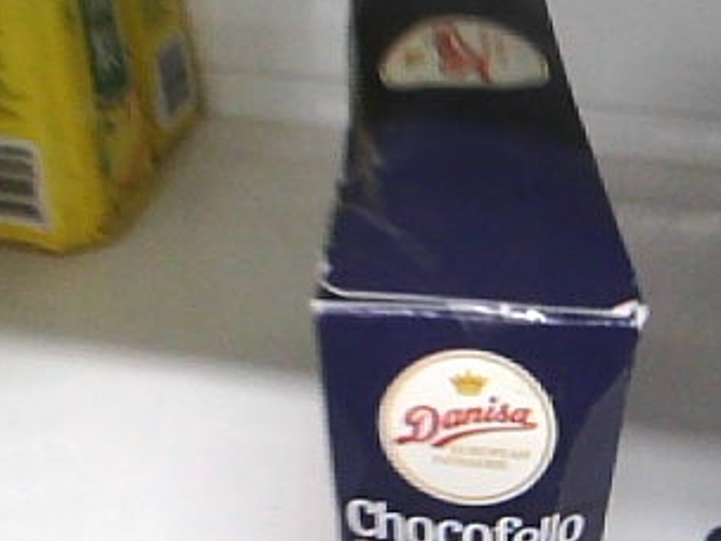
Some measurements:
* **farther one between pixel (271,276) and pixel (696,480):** Pixel (271,276).
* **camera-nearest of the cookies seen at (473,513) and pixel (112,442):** The cookies seen at (473,513).
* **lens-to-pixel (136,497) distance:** 30.5 cm.
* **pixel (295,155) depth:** 47.8 cm.
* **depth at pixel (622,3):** 42.5 cm.
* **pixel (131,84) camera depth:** 41.1 cm.
